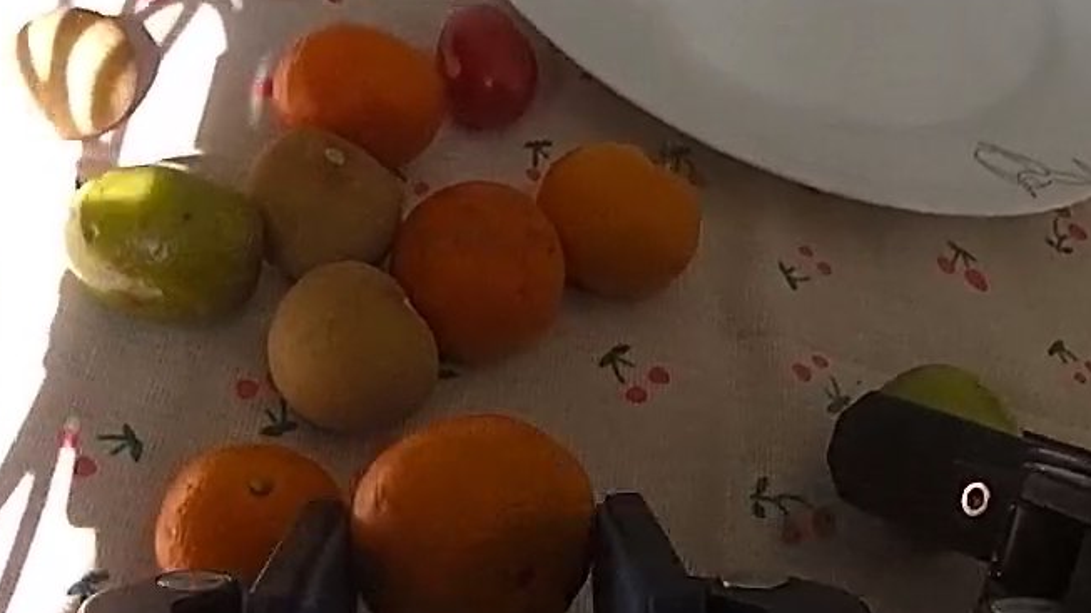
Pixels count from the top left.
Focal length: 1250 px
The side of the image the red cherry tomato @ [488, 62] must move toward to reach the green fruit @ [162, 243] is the left.
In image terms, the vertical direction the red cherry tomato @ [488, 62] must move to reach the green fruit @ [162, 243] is down.
